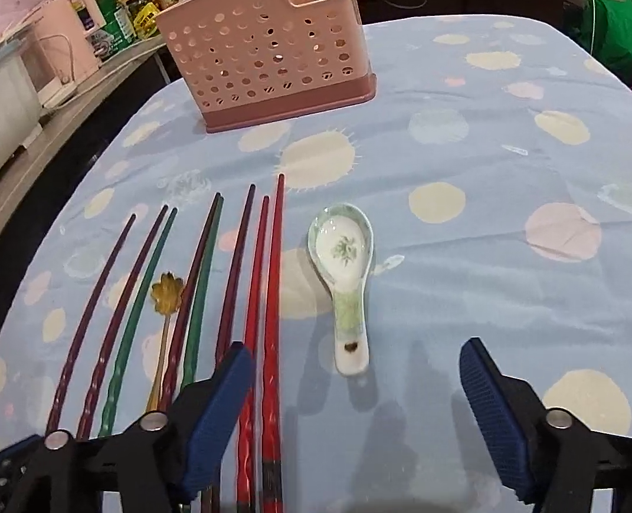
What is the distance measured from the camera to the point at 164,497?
0.173 feet

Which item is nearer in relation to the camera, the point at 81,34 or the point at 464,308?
the point at 464,308

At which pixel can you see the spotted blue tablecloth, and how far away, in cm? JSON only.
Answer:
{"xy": [531, 302], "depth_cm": 15.8}

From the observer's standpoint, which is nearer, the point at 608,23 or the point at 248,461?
the point at 248,461

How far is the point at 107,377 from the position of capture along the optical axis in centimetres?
20.7

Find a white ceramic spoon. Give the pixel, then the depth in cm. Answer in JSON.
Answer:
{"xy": [343, 260], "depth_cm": 20.8}

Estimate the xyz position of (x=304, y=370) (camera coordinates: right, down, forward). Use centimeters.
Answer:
(-0.6, 5.6, 17.5)

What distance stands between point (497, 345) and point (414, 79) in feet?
0.910

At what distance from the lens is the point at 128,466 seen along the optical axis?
0.194ft

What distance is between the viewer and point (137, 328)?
0.226 meters

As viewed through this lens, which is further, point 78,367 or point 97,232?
point 97,232

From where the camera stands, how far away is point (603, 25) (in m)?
0.586

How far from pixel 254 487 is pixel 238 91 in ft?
1.078

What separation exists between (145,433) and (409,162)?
230mm

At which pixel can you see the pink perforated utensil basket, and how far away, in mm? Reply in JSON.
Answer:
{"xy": [267, 54], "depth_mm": 291}

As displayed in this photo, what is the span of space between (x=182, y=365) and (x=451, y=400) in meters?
0.148

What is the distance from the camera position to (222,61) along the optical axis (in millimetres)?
306

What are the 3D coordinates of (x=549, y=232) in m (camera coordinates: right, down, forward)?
(0.131, -0.014, 0.177)

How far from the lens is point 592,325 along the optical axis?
13.8cm

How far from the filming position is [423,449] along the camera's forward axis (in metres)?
0.135
